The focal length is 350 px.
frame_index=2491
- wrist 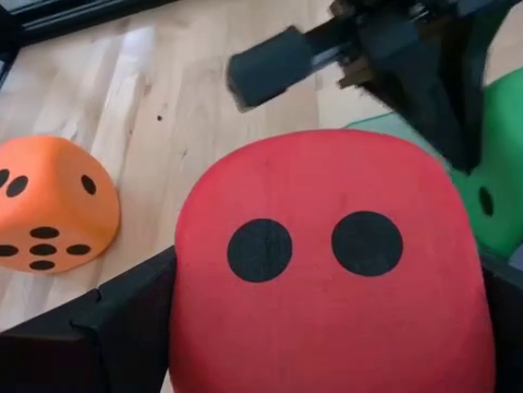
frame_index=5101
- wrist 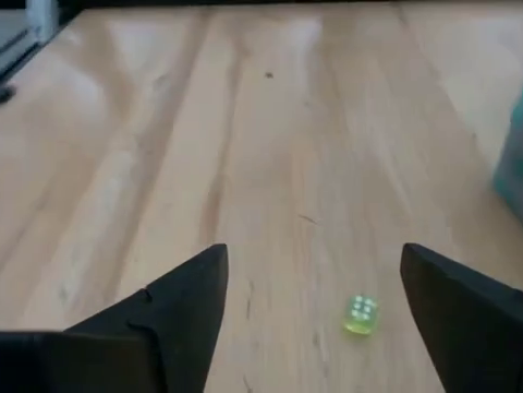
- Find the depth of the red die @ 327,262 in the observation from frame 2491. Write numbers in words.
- nine centimetres
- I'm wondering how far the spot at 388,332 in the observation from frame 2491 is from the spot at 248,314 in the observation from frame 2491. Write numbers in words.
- three centimetres
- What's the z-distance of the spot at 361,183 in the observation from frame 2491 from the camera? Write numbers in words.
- ten centimetres
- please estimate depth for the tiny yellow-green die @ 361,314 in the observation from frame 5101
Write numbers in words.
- seventeen centimetres
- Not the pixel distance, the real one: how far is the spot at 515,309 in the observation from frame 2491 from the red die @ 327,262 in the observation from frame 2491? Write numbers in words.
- four centimetres
